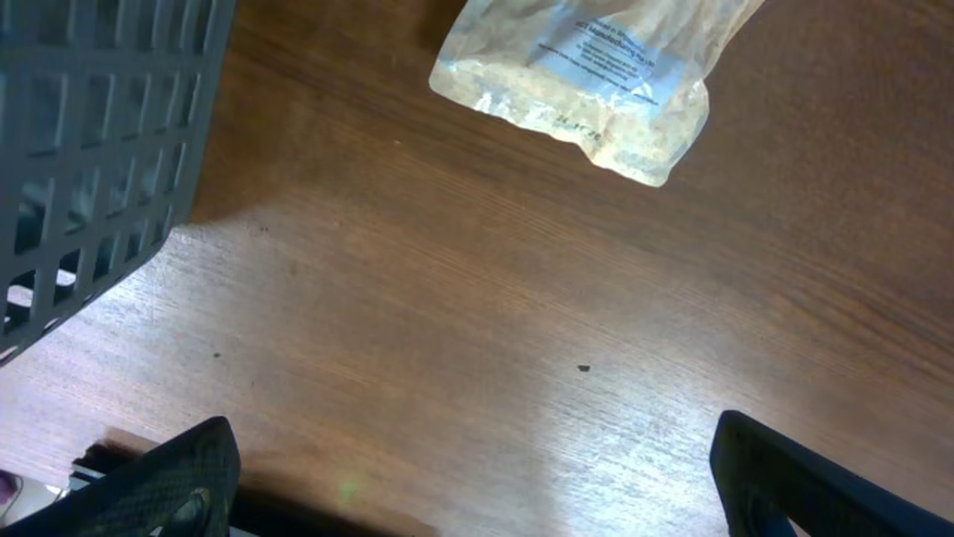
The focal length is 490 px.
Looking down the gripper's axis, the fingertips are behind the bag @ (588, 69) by 0.186m.
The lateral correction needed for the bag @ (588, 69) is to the right.
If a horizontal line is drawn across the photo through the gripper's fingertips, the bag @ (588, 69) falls above it.
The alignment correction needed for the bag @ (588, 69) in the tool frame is 0.054m right and 0.056m up.
